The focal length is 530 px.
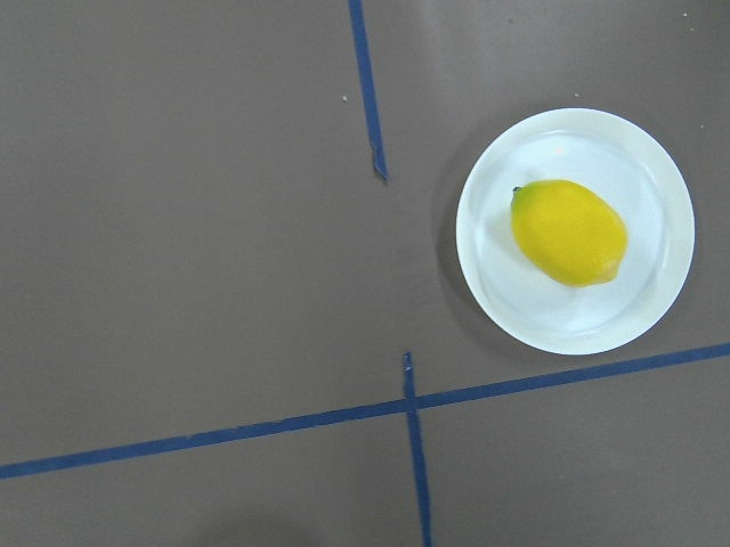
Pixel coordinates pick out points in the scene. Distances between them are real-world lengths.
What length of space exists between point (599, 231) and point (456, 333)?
0.417ft

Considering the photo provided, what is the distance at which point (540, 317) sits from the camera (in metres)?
0.409

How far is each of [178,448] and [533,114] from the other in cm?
37.2

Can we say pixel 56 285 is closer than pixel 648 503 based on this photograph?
Yes

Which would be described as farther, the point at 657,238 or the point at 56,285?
the point at 657,238

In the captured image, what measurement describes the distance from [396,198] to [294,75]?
12.1 centimetres

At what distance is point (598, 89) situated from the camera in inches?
16.64

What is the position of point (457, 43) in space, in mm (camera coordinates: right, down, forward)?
(72, -182, 414)

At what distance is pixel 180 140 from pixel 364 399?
237 millimetres

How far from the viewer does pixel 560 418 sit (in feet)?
1.360

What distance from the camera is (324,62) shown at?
1.327 ft

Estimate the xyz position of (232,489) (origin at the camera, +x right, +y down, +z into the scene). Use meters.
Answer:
(-0.099, 0.158, 0.393)

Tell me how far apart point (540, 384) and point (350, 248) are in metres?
0.181

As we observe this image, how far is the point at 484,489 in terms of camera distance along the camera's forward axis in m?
0.408

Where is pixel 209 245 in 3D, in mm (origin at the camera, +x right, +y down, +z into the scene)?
(-116, -23, 394)

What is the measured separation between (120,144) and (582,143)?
35.1cm

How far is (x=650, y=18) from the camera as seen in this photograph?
427 mm

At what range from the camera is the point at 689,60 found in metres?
0.429

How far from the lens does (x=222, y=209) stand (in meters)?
0.396

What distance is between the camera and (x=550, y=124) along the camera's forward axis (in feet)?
1.339

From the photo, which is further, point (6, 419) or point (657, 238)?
point (657, 238)
